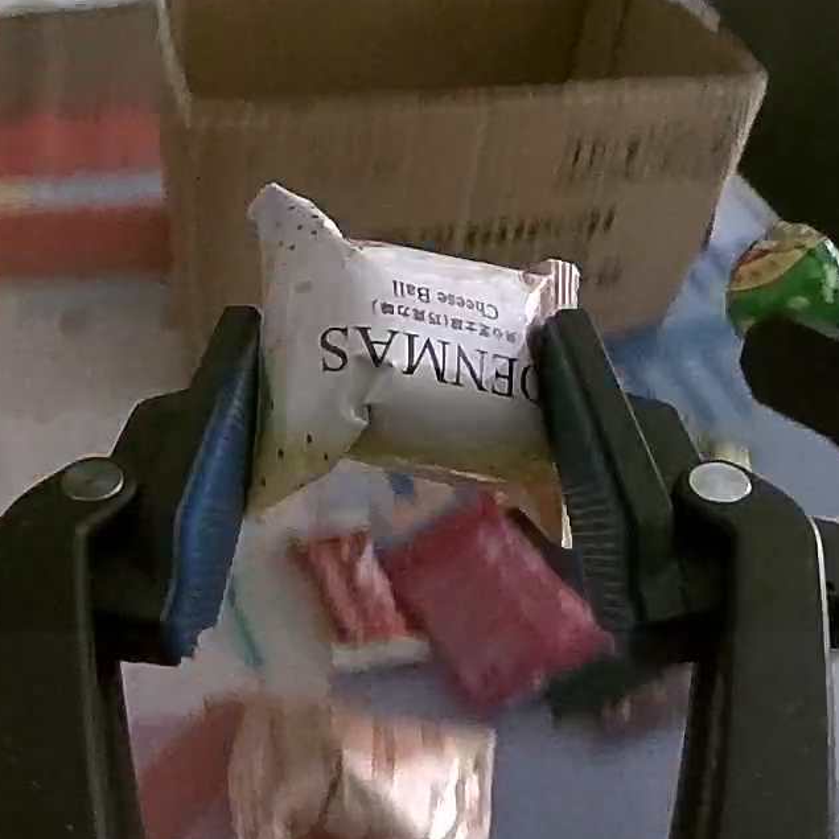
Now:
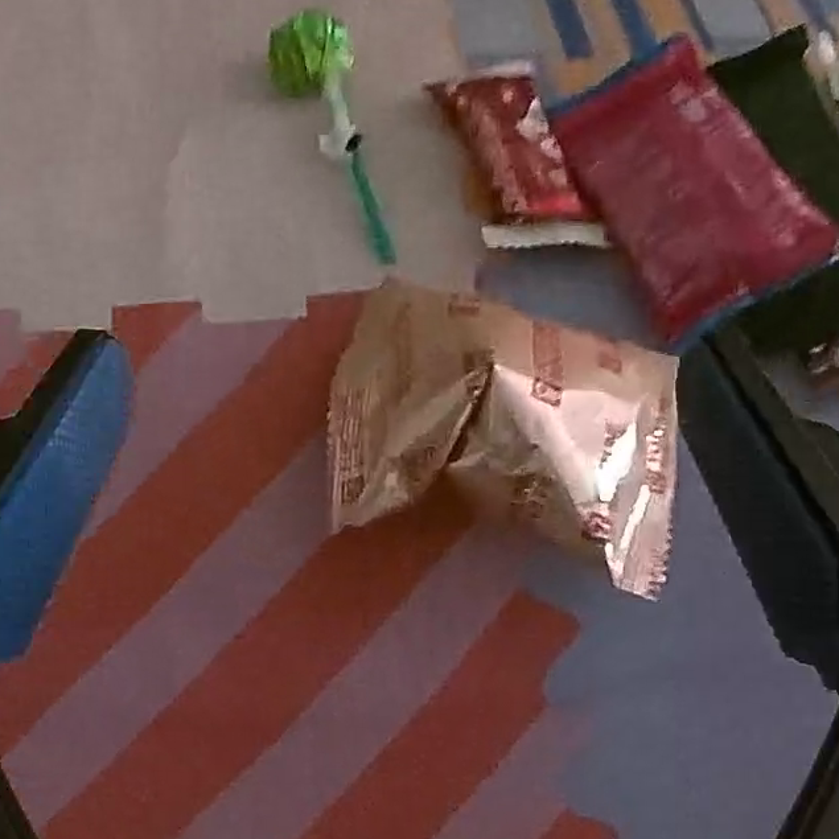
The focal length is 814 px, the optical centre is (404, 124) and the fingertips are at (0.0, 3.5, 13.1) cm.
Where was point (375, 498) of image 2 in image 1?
out of view
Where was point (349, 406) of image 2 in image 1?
[243, 780]
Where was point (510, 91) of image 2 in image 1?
[348, 546]
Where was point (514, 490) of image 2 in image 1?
[367, 838]
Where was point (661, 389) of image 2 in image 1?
[475, 754]
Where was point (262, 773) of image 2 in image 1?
out of view
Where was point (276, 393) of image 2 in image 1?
[187, 769]
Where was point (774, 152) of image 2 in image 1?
[558, 576]
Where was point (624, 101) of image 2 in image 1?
[440, 540]
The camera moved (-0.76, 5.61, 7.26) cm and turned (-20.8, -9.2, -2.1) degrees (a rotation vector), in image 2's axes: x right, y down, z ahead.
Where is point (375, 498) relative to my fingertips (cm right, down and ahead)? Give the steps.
Match in image 1: out of view, so can't triangulate
Depth ≈ 15.5 cm
Right of the camera ≈ -0.6 cm
Down from the camera ≈ 7.7 cm
From the fingertips = (right, down, depth) - fingertips = (-0.6, 7.7, 15.5) - (0.0, 3.5, 13.1) = (-0.6, 4.2, 2.4) cm
Between the fingers? no
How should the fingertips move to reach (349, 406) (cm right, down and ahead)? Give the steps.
Match in image 1: (243, 780)
Lens distortion: too large to triangulate
Depth ≈ 17.1 cm
Right of the camera ≈ -1.2 cm
Down from the camera ≈ 6.2 cm
From the fingertips = (right, down, depth) - fingertips = (-1.2, 6.2, 17.1) - (0.0, 3.5, 13.1) = (-1.2, 2.7, 4.0) cm
Between the fingers? no
